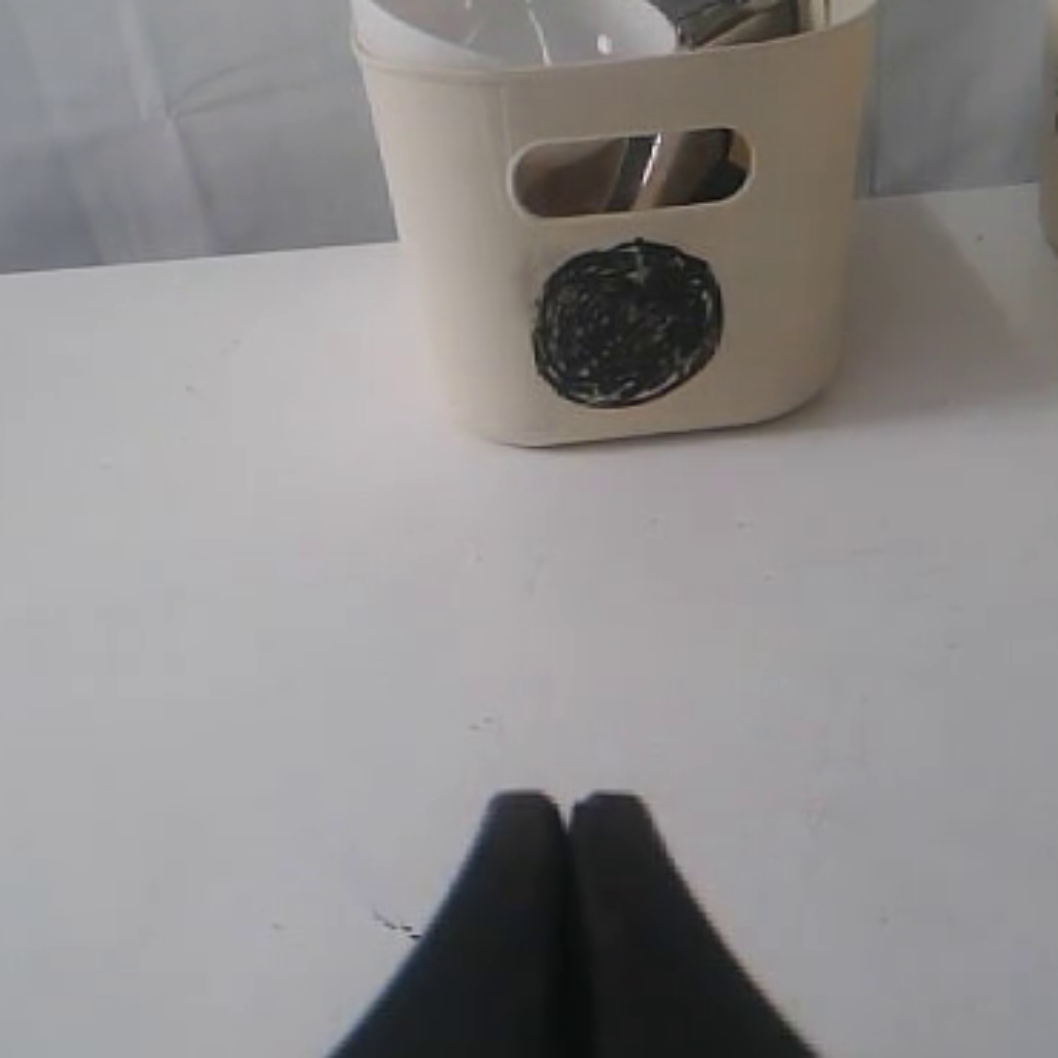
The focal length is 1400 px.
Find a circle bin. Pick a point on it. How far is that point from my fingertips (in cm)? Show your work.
Where the fingertips would meet: at (566, 895), depth ≈ 12.0 cm
Circle bin: at (727, 338), depth ≈ 54.3 cm
Forward = object depth - fingertip depth = 54.3 - 12.0 = 42.3 cm
Right of the fingertips ≈ 6.8 cm
Down from the fingertips ≈ -10.2 cm
Distance = √(forward² + right² + down²) = √(42.3² + 6.8² + (-10.2)²) = 44.0 cm
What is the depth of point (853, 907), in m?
0.357
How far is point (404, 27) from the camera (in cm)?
52.3
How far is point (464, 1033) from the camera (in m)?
0.080
